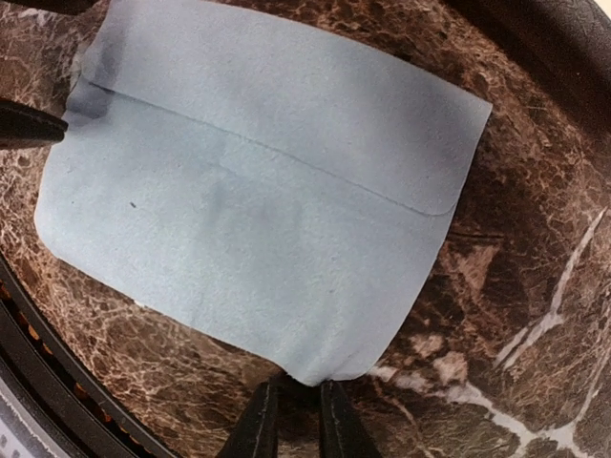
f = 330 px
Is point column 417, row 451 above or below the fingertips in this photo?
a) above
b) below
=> b
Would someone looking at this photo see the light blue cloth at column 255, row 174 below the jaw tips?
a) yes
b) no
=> b
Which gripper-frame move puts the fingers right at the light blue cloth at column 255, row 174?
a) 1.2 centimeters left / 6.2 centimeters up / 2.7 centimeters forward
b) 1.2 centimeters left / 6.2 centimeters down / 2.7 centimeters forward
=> a
